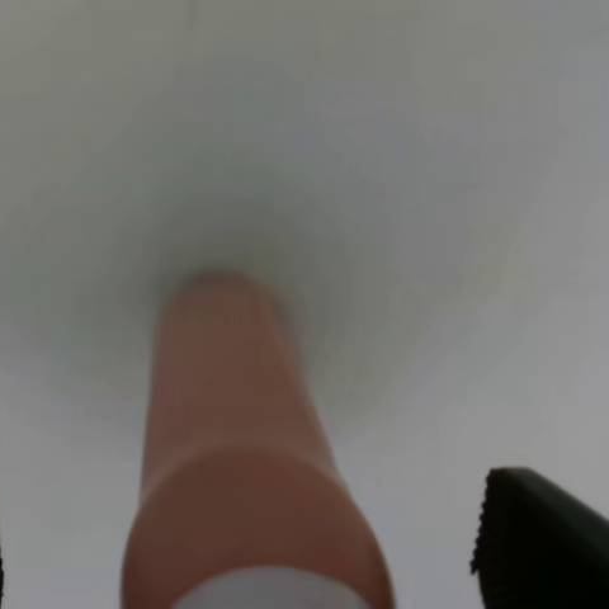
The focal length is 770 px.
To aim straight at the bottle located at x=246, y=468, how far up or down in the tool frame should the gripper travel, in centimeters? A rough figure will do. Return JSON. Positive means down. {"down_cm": -2}
